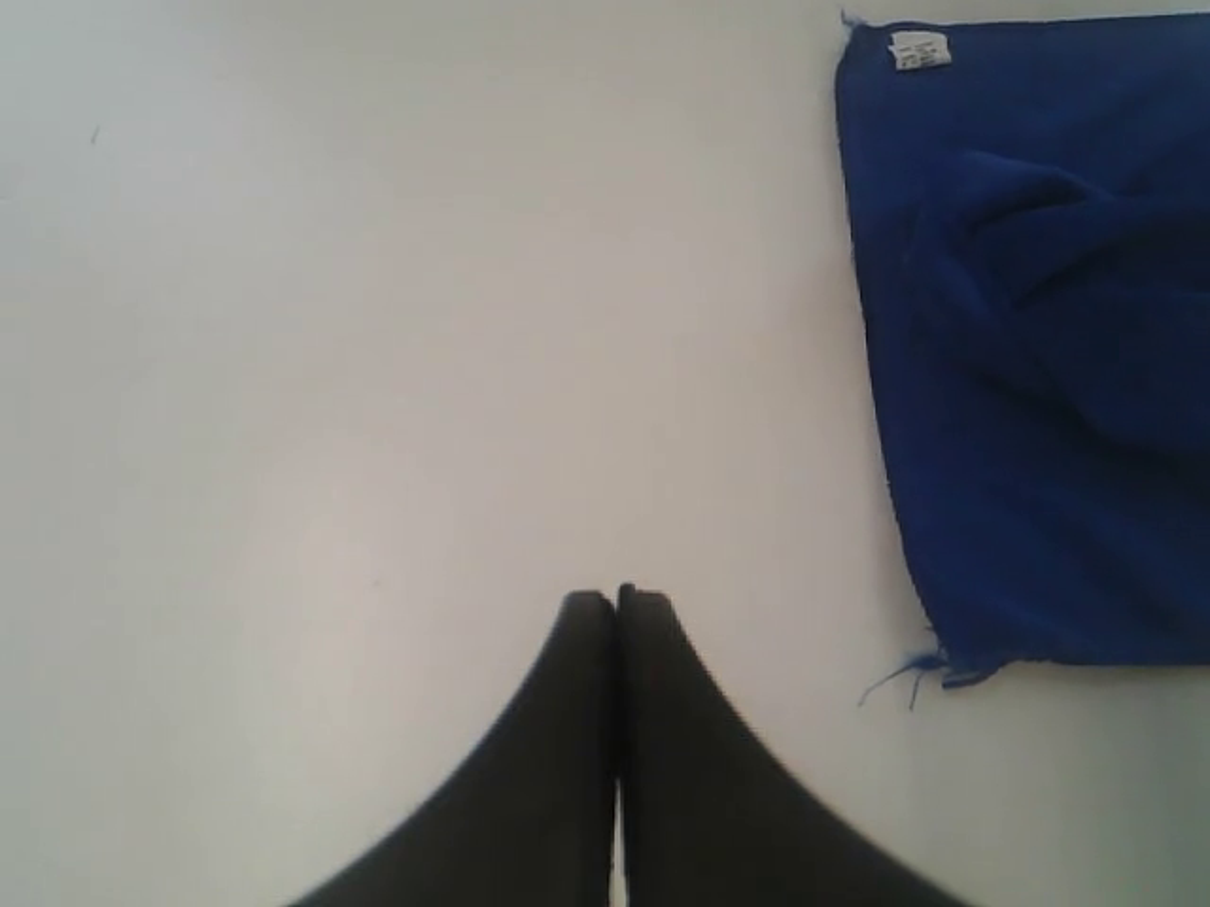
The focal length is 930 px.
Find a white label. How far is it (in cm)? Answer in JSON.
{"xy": [914, 48], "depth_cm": 44.6}
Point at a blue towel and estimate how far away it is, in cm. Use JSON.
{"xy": [1027, 169], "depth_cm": 40.9}
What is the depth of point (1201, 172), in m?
0.41
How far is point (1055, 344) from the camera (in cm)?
39.3
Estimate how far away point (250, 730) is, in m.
0.36
